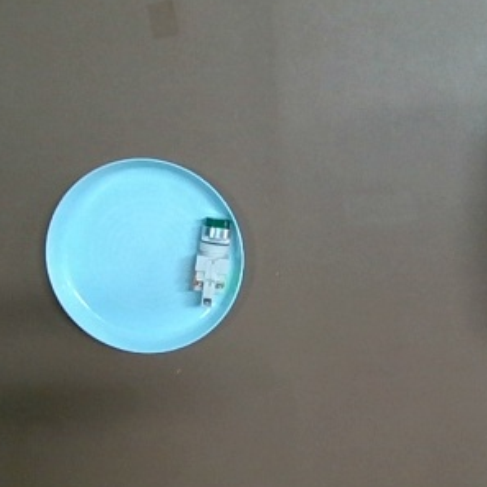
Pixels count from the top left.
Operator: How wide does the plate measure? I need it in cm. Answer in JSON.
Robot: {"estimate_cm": 18.5}
